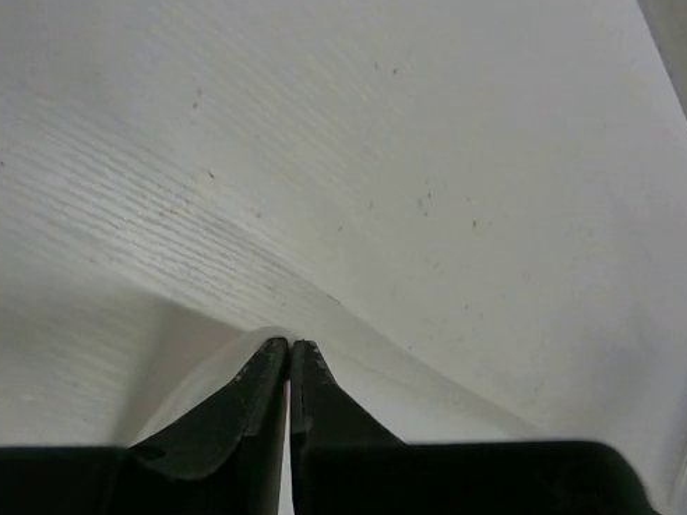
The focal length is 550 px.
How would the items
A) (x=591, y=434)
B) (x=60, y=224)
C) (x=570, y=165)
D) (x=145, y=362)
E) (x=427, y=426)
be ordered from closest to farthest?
(x=60, y=224) < (x=145, y=362) < (x=427, y=426) < (x=570, y=165) < (x=591, y=434)

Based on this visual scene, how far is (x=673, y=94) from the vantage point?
1.426 feet

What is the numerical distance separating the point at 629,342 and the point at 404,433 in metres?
0.260

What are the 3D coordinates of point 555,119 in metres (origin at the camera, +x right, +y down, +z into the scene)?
(0.122, -0.080, 0.329)

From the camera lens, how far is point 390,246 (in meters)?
0.252

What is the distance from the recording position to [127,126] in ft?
0.552

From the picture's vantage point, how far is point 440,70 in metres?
0.260

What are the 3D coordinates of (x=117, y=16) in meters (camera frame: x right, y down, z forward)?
(-0.068, -0.073, 0.163)

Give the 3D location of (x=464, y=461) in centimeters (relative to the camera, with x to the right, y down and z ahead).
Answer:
(0.7, 1.2, 3.3)

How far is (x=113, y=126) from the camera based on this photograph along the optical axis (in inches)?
6.52

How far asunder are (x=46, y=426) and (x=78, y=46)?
0.116 meters

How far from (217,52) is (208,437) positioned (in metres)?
0.146

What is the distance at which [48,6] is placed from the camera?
15.1 centimetres

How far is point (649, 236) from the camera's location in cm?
44.2

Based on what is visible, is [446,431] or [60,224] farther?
[446,431]

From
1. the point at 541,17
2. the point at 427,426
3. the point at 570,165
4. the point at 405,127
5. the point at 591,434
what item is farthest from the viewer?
the point at 591,434

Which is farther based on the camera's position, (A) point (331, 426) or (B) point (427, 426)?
(B) point (427, 426)

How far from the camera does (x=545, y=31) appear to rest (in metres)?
0.311

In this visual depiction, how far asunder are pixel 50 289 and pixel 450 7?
0.210m

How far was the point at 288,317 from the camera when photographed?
0.218 m

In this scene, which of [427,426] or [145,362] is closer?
[145,362]

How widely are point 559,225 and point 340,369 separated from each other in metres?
0.186

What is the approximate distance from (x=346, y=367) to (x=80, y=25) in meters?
0.165
